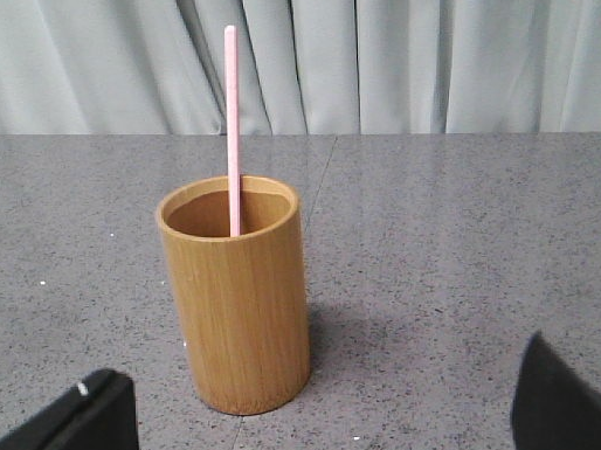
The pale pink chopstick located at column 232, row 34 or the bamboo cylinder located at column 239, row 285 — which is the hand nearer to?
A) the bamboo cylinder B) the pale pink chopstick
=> A
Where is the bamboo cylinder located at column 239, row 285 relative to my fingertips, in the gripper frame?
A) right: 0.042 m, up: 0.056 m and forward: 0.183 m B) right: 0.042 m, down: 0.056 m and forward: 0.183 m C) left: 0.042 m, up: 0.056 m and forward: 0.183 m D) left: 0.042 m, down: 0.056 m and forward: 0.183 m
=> D
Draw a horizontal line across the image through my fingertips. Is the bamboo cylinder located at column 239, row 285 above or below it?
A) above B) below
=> A
